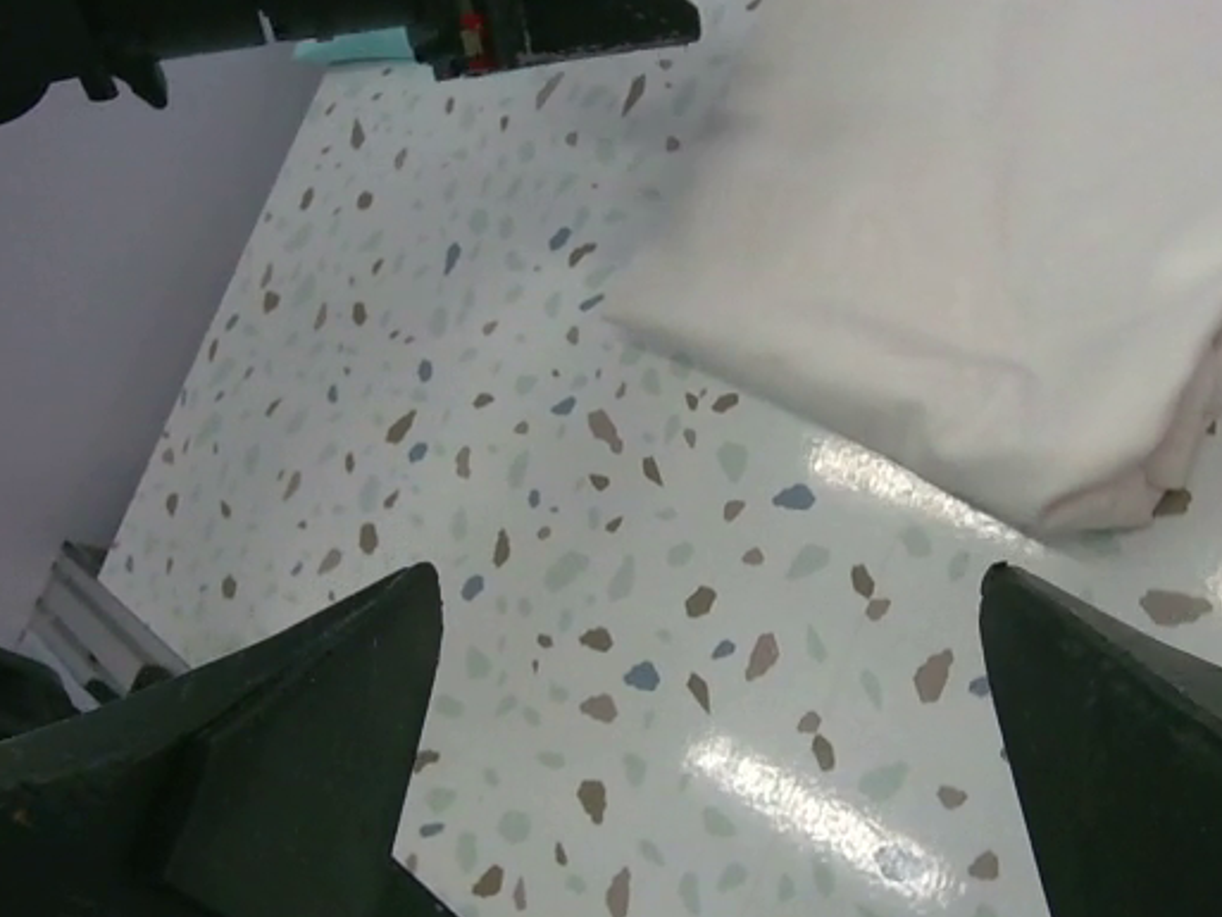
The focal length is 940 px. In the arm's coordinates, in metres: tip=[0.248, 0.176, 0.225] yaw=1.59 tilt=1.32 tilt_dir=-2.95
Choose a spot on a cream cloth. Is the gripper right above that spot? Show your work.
Cream cloth: pixel (1018, 177)
Where the gripper would land: (1052, 731)
Error right in the image: about 0.020 m (as if seen from straight overhead; perspective puts the point's pixel left of the landing spot)
Error up in the image: about 0.206 m
Image right, in the arm's axes = (cos(yaw), sin(yaw)) = (cos(1.59), sin(1.59)) = (-0.019, 1.000)
Image up, in the arm's axes = (-sin(yaw), cos(yaw)) = (-1.000, -0.019)
Move = error right * image right + error up * image up = 0.020 * (-0.019, 1.000) + 0.206 * (-1.000, -0.019) = (-0.206, 0.016) m
New position = tip + move = (0.248, 0.176) + (-0.206, 0.016) = (0.042, 0.192) m
Length of the move = sqrt((-0.206)^2 + 0.016^2) = 0.207 m
Lined up (within 0.02 m)? 0.207 >= 0.02, so no
